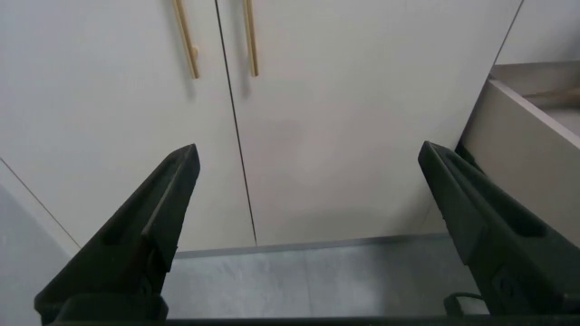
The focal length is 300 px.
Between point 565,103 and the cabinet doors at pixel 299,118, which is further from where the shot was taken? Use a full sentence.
Between point 565,103 and the cabinet doors at pixel 299,118, the one that lies farther from the camera is point 565,103.

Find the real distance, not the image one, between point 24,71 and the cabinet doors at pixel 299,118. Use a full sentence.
The Euclidean distance from point 24,71 to the cabinet doors at pixel 299,118 measures 332 millimetres.

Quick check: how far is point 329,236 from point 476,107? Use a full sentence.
The vector from point 329,236 to point 476,107 has a length of 358 millimetres.

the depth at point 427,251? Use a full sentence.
From where the picture was taken, point 427,251 is about 749 millimetres away.

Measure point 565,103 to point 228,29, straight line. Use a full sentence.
Between point 565,103 and point 228,29, the distance is 703 millimetres.

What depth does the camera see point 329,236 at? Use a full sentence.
Point 329,236 is at a depth of 620 millimetres.

